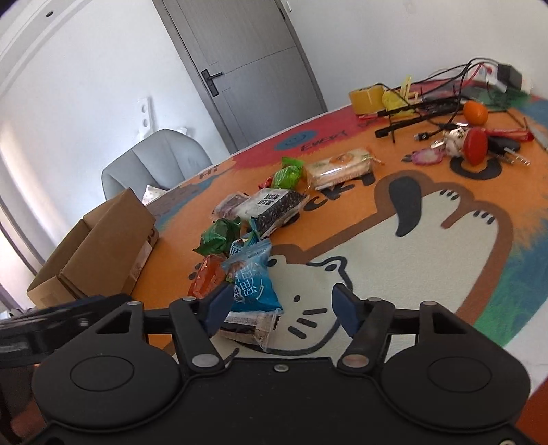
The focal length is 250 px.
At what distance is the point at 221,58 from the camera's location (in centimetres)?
163.2

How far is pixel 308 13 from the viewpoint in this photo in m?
1.218

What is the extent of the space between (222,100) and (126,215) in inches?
70.08

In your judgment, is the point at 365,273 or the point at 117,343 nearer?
the point at 117,343

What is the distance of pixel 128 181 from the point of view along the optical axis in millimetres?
920

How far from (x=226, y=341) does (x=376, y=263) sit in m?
0.136

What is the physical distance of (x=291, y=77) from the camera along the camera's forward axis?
181.5cm

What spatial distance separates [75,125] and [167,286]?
7.486 feet

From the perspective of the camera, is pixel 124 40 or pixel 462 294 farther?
pixel 124 40

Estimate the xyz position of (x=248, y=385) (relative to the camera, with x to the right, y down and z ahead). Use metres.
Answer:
(-0.007, 0.036, 0.049)

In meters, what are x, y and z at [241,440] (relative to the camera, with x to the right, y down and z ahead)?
(-0.007, 0.039, 0.033)

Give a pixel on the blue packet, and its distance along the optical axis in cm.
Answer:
[252, 284], 19.2 cm

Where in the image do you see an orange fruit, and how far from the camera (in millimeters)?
[475, 112], 274 millimeters

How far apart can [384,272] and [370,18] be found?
111.3 cm

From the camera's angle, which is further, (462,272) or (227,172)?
(227,172)

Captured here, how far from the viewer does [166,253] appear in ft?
1.156

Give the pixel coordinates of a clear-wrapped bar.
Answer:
(248, 327)

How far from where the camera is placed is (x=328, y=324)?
16.7cm

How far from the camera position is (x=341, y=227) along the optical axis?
243mm

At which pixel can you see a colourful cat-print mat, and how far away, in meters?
[428,240], 0.185 meters

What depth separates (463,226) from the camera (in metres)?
0.177
